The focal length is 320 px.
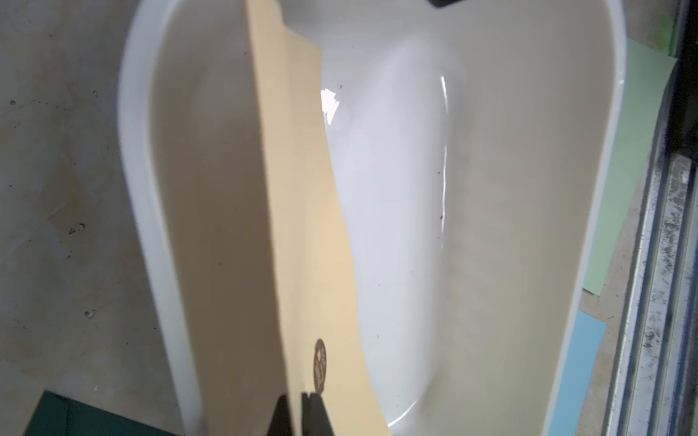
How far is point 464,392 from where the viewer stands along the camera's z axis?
0.221m

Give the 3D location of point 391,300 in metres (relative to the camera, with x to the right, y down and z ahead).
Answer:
(0.026, 0.051, 0.210)

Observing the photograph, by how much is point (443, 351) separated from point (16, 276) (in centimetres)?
29.1

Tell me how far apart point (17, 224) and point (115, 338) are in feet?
0.316

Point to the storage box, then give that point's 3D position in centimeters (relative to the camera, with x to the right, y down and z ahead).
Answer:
(395,180), at (2.5, -2.0, 19.2)

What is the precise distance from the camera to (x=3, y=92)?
0.609 feet

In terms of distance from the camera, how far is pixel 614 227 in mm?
318

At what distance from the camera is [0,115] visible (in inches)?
7.24

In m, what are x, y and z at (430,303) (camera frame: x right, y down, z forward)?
(0.052, 0.054, 0.220)

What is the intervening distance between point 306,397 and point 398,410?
0.167 m

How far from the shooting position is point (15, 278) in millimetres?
177

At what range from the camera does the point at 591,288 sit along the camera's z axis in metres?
0.305

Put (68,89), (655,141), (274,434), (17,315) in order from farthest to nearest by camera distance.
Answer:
(655,141) → (68,89) → (17,315) → (274,434)

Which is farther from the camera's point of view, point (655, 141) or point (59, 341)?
point (655, 141)

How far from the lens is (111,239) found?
0.197 meters

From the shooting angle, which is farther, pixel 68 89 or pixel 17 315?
pixel 68 89

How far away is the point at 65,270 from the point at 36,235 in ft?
0.095

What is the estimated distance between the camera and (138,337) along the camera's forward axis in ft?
0.642

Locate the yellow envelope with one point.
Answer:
(288, 220)
